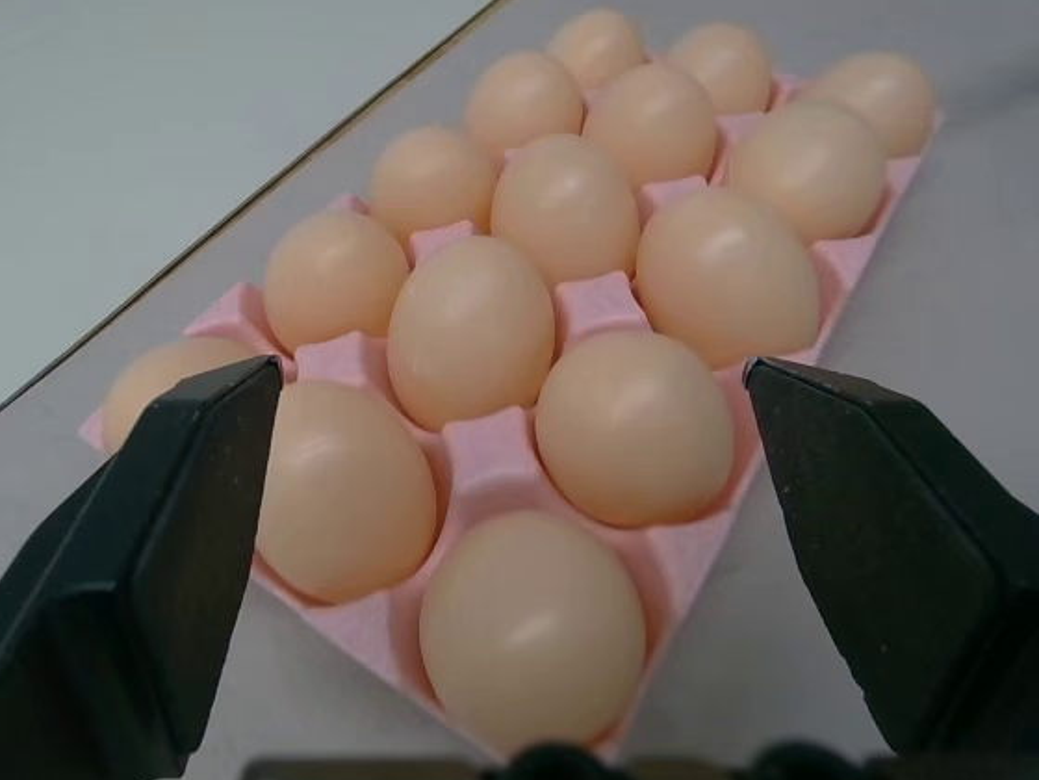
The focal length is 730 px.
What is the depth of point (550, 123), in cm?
21.6
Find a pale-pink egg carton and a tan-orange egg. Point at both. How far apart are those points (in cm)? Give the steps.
Pale-pink egg carton: pixel (485, 461), depth: about 14.2 cm
Tan-orange egg: pixel (347, 517), depth: about 12.9 cm
Offset across the image: about 2.6 cm
Depth offset = 14.2 - 12.9 = 1.3 cm
Distance = sqrt(offset across the image^2 + depth offset^2) = sqrt(2.6^2 + 1.3^2) = 2.9 cm
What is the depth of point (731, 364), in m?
0.157
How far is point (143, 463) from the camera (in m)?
0.070
